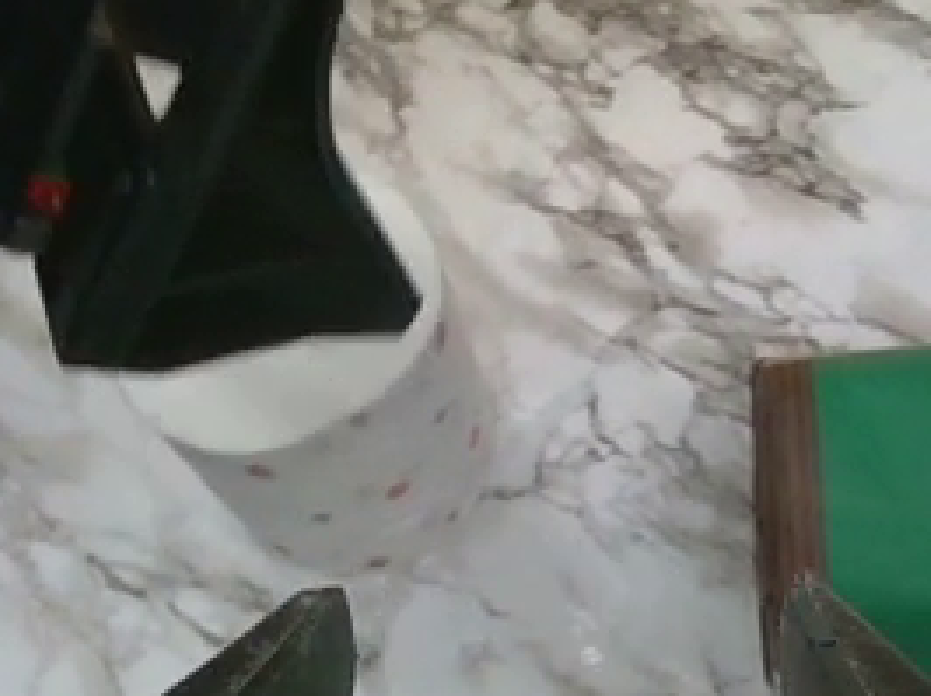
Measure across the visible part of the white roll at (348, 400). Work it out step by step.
Real span: about 9.8 cm
Opposite edges: (228, 503), (454, 310)
Span in pixels = sqrt((454 - 228)^2 + (503 - 310)^2) = 297 px
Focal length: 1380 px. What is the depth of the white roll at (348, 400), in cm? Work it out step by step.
Depth = focal length * real span / span in pixels = 1380 * 9.8 / 297 = 45.5 cm
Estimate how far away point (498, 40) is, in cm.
61.8
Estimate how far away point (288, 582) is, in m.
0.519
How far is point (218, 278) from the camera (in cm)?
26.9
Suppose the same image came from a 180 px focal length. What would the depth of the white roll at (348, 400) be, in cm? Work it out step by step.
Depth = focal length * real span / span in pixels = 180 * 9.8 / 297 = 5.9 cm
